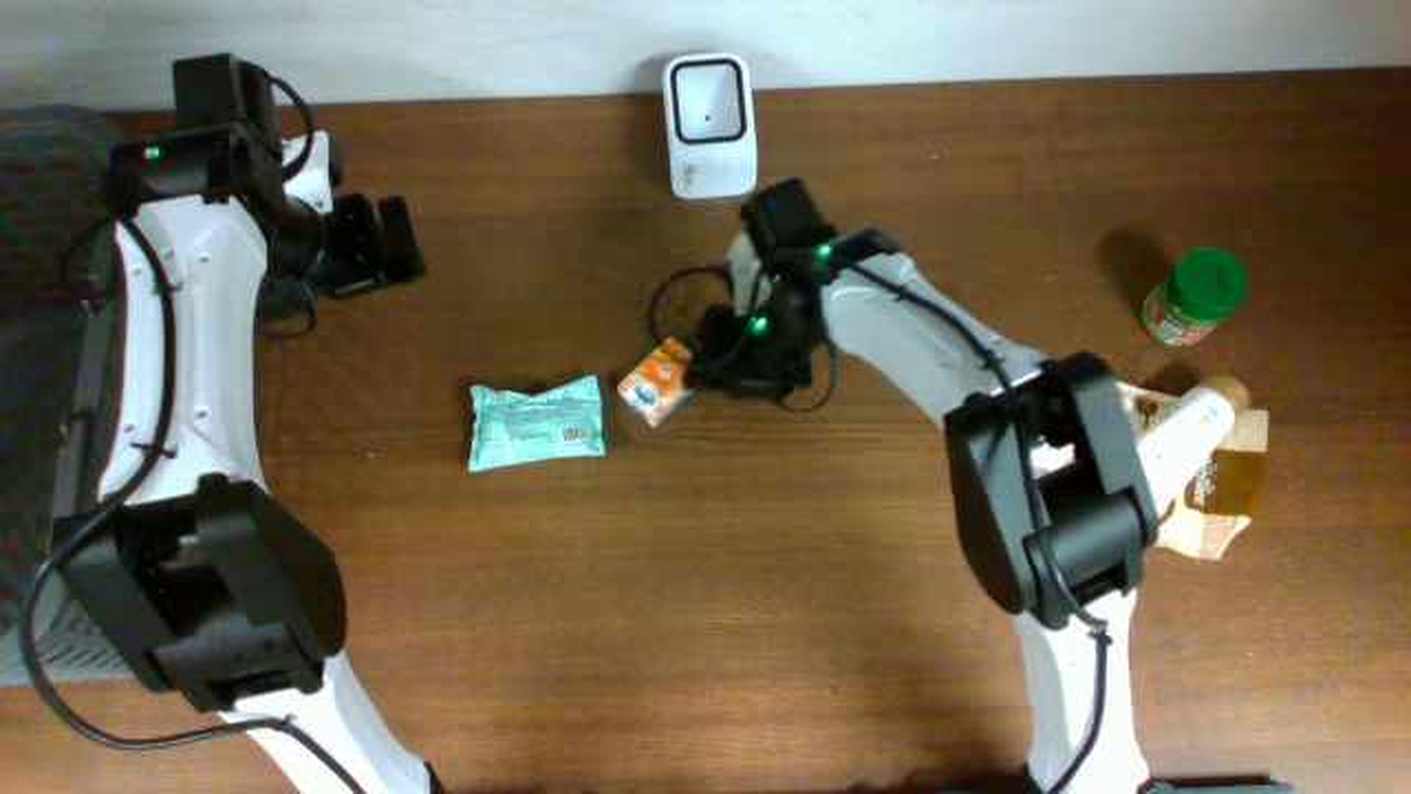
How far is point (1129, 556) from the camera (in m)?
0.554
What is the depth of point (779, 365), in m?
0.843
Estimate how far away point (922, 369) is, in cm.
60.9
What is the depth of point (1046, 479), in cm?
57.0
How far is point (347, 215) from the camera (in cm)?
74.0
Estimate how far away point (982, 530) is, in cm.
56.2
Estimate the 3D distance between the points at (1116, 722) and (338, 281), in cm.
60.7
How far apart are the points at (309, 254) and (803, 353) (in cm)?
38.4
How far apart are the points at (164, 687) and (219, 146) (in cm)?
29.1
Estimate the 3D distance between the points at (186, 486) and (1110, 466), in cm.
46.4
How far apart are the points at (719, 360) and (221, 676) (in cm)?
45.2
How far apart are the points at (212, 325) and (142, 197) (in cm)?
9.7
